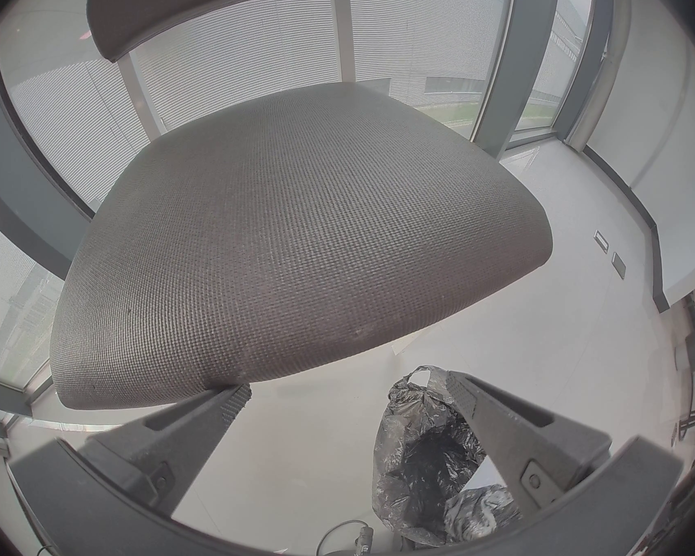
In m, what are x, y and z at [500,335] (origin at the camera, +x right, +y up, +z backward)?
(0.436, -0.164, -0.516)

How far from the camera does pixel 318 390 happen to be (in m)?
0.48

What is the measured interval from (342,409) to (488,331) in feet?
1.45

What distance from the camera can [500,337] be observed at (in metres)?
0.51

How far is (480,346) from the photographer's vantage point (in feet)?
1.66

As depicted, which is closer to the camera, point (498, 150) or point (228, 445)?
point (228, 445)

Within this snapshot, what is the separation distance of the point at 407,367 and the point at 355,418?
0.18 meters

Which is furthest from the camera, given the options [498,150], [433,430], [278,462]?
[498,150]

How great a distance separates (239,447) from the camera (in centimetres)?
40.2

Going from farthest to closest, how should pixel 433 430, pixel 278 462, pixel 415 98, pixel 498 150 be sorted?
pixel 498 150
pixel 415 98
pixel 278 462
pixel 433 430

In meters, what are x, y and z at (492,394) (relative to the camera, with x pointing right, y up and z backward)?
(0.057, -0.046, -0.067)

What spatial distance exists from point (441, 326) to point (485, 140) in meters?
0.91

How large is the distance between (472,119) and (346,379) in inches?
43.26

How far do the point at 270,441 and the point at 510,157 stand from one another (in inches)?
67.11

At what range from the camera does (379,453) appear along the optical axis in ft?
0.88

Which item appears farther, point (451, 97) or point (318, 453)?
point (451, 97)

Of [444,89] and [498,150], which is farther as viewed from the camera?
[498,150]

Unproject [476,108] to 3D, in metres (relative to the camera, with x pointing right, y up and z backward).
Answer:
(0.554, 0.713, -0.656)

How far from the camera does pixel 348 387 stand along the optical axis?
1.579 ft

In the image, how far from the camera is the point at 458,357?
19.67 inches

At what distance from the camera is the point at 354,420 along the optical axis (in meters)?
0.44

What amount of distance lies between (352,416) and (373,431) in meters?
0.06

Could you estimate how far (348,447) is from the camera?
411 mm
